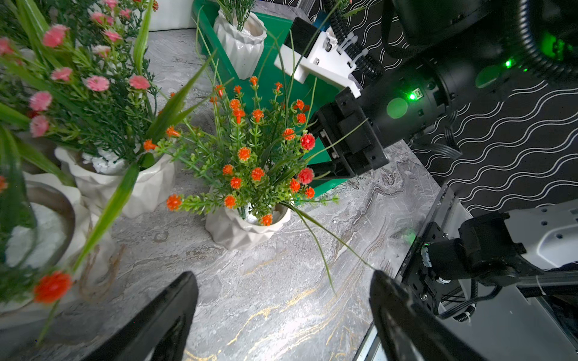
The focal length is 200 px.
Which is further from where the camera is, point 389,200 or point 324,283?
point 389,200

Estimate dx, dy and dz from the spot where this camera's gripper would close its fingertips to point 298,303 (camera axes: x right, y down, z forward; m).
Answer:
(0.017, 0.109, 0.164)

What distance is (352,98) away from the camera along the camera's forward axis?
6.55 inches

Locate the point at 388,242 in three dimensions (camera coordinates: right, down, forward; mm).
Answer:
(197, 126, 385)

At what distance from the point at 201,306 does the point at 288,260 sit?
115mm

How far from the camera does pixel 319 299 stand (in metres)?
0.274

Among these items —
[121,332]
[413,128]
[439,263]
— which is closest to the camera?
[121,332]

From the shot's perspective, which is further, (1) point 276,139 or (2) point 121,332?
(1) point 276,139

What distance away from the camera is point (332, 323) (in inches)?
10.55

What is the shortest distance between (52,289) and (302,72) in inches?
8.60

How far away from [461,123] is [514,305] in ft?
1.388

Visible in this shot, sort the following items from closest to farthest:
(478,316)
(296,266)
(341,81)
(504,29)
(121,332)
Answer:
1. (121,332)
2. (504,29)
3. (341,81)
4. (296,266)
5. (478,316)

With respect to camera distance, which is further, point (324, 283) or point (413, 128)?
point (324, 283)

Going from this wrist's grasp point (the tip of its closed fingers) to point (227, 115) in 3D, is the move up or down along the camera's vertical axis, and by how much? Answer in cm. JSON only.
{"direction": "up", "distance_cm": 9.1}

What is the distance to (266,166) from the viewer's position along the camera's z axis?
157mm

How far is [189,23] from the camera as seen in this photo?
14.92 inches

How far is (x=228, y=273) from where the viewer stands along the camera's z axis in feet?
0.783

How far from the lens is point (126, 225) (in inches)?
8.44

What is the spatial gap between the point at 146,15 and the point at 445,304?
1.817ft

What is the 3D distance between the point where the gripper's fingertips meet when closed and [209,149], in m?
0.109

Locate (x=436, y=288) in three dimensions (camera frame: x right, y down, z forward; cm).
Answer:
(27.6, 20.2, 37.0)

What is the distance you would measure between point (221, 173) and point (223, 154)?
0.58 inches

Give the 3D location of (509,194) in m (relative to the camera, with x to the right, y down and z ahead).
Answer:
(0.562, 0.055, 0.506)

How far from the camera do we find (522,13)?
119 mm

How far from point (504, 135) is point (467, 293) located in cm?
36.0

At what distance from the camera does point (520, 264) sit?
286 mm

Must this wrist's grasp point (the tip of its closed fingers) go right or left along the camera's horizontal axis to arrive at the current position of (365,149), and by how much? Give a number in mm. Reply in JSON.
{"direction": "right", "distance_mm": 70}
